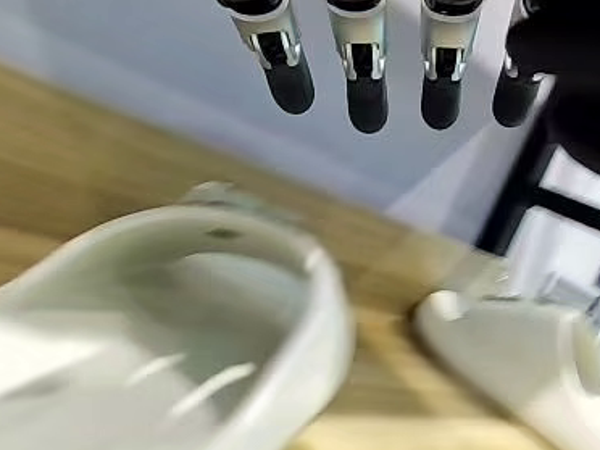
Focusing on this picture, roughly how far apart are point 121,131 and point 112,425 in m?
0.199

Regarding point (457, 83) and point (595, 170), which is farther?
point (457, 83)

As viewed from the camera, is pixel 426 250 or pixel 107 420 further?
pixel 426 250

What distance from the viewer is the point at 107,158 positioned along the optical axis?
35.0 centimetres

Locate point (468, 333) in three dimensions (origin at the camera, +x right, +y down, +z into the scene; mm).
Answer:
(144, 93, 414)

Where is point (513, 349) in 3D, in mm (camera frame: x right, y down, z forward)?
(168, 99, 378)

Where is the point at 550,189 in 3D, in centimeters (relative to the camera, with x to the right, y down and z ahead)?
(32.8, -4.7, 61.8)

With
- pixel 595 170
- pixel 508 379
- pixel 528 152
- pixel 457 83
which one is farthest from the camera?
pixel 528 152

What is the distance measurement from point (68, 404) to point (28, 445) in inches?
0.89

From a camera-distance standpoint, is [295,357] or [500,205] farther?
[500,205]

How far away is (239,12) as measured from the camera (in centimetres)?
13.8

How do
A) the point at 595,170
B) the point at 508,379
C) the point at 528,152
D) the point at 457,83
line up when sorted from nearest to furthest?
the point at 595,170
the point at 457,83
the point at 508,379
the point at 528,152

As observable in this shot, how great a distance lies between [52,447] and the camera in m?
0.193

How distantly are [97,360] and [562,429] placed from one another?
308mm

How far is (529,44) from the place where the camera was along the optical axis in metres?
0.063

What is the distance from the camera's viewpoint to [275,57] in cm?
16.5

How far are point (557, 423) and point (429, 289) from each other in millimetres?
187

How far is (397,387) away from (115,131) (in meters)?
0.253

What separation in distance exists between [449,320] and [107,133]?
30.4 cm

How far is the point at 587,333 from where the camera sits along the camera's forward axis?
14.15 inches

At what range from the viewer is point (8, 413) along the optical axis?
20.3cm

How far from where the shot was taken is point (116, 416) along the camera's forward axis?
0.212 metres

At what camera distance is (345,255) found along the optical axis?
450 millimetres
